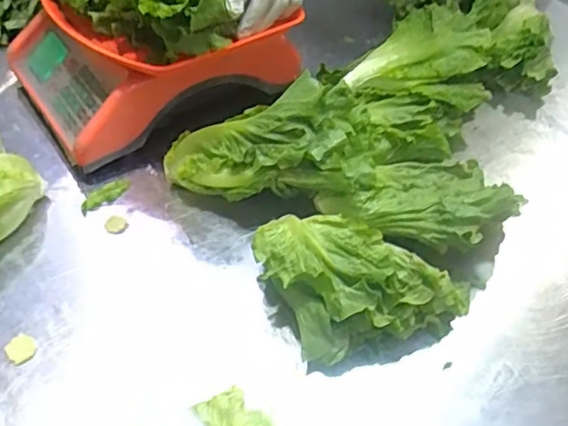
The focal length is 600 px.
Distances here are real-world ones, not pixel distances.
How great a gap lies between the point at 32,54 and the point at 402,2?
498mm

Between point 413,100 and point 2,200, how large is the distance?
1.468ft

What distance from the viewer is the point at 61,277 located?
0.574 meters

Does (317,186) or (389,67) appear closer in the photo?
(317,186)

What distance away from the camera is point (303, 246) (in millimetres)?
538

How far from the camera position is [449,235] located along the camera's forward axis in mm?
551

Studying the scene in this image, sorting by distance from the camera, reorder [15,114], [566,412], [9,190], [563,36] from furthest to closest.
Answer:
1. [563,36]
2. [15,114]
3. [9,190]
4. [566,412]

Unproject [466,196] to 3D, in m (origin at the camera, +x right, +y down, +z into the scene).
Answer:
(0.176, -0.016, 0.580)

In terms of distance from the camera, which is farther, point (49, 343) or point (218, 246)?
point (218, 246)

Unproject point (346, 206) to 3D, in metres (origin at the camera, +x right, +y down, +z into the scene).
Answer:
(0.061, -0.006, 0.591)

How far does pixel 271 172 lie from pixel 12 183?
9.90 inches

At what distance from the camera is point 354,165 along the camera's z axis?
0.593 metres

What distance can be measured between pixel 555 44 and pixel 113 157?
2.205 feet

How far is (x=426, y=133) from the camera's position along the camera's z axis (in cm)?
63.5

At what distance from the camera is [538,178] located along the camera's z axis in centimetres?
67.2

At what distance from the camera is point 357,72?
26.97 inches

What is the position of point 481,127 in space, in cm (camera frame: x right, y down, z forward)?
(24.1, -10.4, 73.5)

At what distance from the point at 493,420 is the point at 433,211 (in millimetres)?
193

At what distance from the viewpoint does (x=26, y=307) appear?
0.550 m

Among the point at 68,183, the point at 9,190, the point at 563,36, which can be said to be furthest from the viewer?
the point at 563,36

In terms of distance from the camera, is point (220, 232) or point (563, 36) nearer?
point (220, 232)

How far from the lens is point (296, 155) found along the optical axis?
0.577 meters

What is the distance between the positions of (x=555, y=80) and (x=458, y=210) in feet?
1.182
